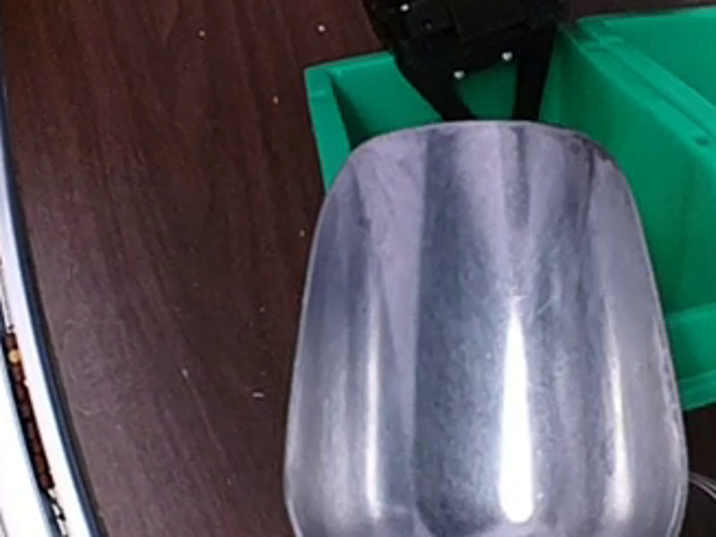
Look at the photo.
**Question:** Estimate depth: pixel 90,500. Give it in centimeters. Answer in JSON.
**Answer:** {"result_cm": 30.3}

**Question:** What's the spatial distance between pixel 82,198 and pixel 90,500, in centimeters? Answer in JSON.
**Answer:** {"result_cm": 13.7}

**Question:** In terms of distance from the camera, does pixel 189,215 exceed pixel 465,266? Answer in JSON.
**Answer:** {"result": true}

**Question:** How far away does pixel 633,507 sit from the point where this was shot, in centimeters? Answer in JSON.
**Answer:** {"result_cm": 9.6}

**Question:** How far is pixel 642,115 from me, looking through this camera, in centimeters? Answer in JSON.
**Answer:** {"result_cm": 23.6}

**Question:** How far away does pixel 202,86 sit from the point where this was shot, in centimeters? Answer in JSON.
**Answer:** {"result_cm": 35.7}

